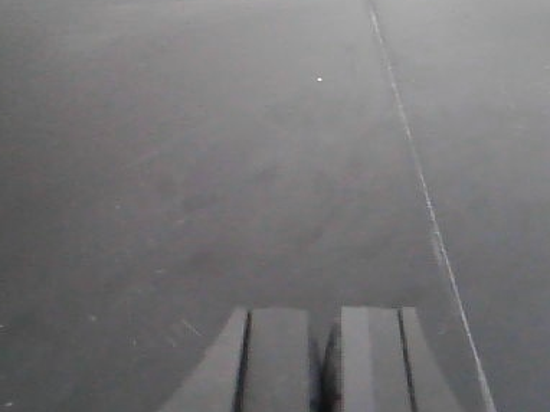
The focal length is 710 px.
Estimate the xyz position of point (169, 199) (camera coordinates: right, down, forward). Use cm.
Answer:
(-5.7, -0.4, 39.3)

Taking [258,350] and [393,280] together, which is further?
[393,280]

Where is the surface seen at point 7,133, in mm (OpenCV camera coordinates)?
(-170, -47, 470)

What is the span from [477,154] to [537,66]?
0.118m

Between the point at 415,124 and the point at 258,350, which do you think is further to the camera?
the point at 415,124

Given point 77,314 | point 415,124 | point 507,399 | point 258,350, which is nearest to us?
point 258,350

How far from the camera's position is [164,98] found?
49.0 centimetres

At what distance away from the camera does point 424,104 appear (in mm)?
447

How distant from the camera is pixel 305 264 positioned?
337 millimetres

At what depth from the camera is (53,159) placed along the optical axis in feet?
1.443

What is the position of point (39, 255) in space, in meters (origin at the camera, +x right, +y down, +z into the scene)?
(-0.116, 0.024, 0.365)

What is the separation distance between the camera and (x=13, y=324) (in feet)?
1.067

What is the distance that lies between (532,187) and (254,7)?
330 millimetres

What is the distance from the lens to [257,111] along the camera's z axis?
18.20 inches

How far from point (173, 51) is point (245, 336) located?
474 mm

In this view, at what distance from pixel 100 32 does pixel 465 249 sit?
386 millimetres

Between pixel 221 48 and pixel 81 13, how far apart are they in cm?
15.6

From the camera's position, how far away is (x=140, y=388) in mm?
289

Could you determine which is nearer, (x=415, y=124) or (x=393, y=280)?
(x=393, y=280)

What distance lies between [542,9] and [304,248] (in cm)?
33.1

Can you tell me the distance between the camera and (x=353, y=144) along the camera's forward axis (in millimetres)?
418

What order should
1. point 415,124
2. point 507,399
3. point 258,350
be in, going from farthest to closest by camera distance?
point 415,124, point 507,399, point 258,350

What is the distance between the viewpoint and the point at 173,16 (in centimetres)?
60.5
